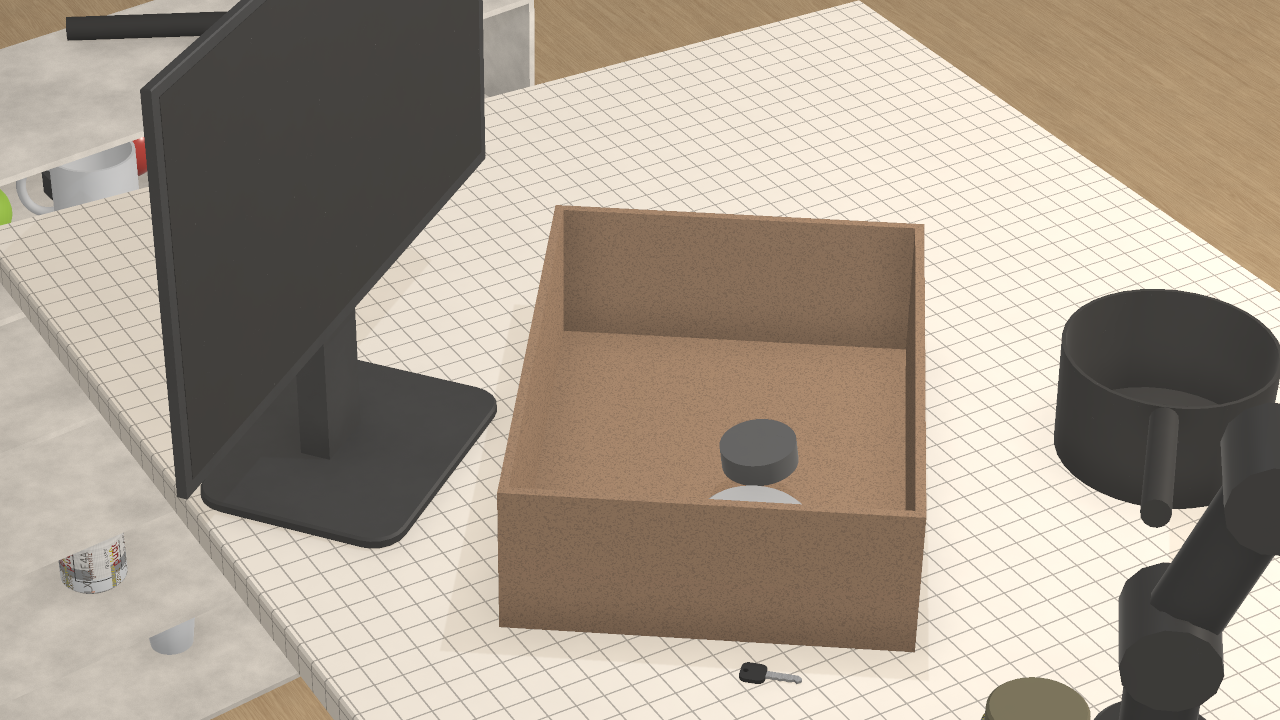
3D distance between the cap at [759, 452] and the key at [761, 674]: 0.7 feet.
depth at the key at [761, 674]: 6.7 feet.
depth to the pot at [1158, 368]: 7.7 feet.
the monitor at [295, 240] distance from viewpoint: 6.8 feet.
